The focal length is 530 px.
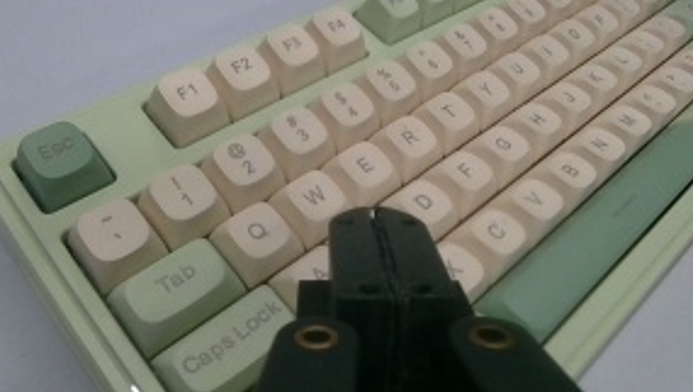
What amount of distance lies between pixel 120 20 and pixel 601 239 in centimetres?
20.0

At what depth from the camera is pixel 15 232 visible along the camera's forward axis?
0.124 meters

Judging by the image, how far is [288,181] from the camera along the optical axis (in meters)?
0.149

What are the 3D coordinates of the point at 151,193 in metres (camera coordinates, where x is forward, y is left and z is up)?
(0.128, 0.048, 0.001)

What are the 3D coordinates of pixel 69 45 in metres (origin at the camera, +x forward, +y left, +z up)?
(0.207, 0.111, 0.060)

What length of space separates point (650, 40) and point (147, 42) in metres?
0.202

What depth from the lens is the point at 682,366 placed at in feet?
0.538

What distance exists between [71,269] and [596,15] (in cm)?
21.3

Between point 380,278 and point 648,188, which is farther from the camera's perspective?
point 648,188

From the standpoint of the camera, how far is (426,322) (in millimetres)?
75

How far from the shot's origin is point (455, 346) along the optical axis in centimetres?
6.7

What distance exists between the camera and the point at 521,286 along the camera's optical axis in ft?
0.454

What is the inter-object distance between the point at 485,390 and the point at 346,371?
16 millimetres

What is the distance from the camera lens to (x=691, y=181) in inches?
7.25

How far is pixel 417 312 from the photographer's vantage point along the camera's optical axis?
0.244ft

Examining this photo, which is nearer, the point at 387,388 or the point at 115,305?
the point at 387,388

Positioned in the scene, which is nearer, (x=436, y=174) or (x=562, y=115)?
(x=436, y=174)
